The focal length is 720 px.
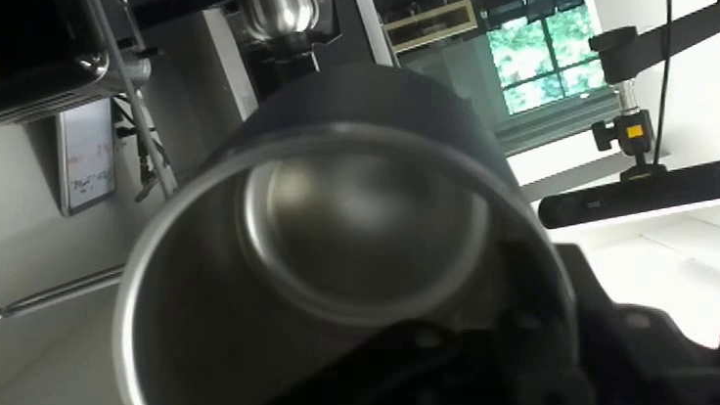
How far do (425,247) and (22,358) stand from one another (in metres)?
0.945

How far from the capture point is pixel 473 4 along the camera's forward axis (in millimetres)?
4943

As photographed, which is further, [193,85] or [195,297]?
[193,85]

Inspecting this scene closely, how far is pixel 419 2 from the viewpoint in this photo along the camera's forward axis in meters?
4.996

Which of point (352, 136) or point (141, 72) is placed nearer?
point (352, 136)

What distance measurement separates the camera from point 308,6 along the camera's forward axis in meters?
1.579

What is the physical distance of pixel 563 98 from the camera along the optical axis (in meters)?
5.016

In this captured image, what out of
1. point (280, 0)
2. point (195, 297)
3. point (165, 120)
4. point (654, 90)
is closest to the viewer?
point (195, 297)

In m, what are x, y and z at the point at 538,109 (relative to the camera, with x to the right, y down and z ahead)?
(1.284, -0.671, 5.071)

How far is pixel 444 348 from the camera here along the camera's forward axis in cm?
11.7

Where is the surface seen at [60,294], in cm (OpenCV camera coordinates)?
(-14.2, 4.4, 35.5)

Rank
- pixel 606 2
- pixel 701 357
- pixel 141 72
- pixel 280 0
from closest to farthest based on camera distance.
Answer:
pixel 701 357 < pixel 141 72 < pixel 280 0 < pixel 606 2

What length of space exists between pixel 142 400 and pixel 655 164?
0.483 meters

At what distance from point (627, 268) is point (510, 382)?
4234mm

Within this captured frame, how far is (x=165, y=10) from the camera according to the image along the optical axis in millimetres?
1475

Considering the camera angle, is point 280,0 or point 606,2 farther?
point 606,2

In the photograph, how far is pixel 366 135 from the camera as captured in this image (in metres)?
0.128

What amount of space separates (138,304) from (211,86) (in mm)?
1535

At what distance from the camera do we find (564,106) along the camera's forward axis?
5.042 metres

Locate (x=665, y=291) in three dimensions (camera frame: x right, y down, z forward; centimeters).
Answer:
(158.4, 45.9, 361.0)

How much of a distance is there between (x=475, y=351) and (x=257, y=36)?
157.3 centimetres

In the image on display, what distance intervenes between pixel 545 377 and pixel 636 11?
15.187 feet

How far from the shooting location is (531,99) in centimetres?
505.7
